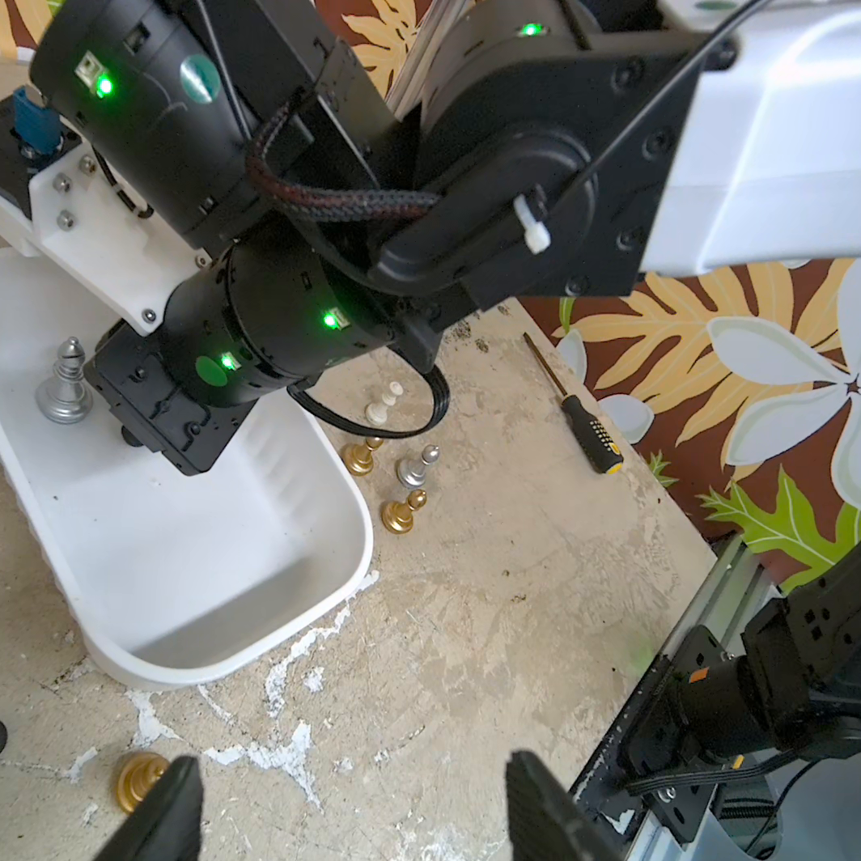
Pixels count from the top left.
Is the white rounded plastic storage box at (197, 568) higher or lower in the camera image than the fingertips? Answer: higher
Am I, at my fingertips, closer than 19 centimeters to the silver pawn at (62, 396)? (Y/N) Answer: N
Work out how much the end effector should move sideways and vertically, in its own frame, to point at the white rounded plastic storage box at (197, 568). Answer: 9.7 centimeters left, 10.3 centimeters down
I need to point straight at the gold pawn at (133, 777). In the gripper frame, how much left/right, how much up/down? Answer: 10.4 centimeters left, 13.9 centimeters down
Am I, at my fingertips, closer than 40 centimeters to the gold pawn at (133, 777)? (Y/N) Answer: Y
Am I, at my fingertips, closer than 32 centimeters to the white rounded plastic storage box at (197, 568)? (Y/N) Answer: Y
